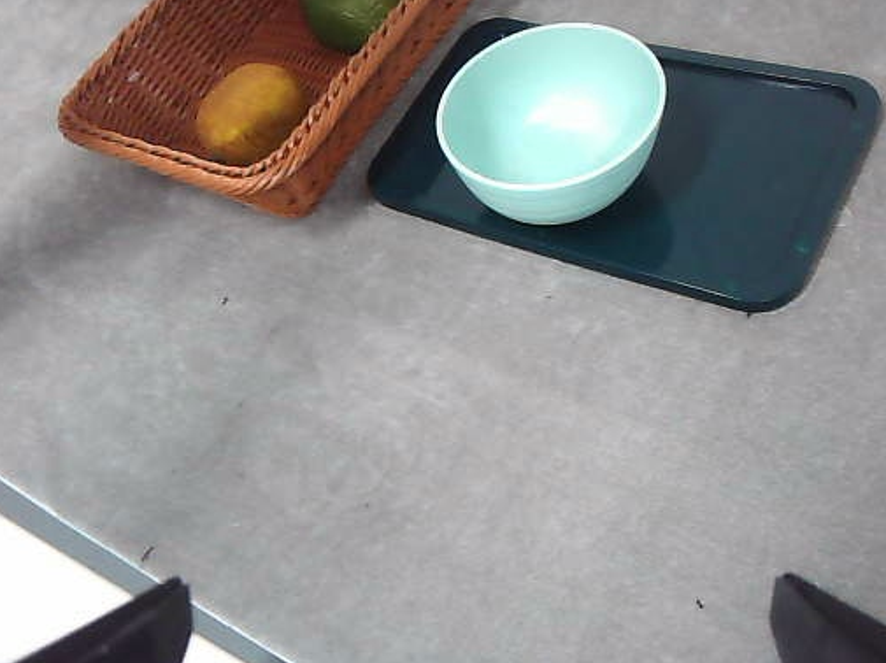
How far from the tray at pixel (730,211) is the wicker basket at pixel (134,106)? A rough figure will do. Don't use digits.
Three hundred ninety-two millimetres
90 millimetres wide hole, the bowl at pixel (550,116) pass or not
No
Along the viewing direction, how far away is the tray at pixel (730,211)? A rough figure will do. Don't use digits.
Four hundred twenty-six millimetres
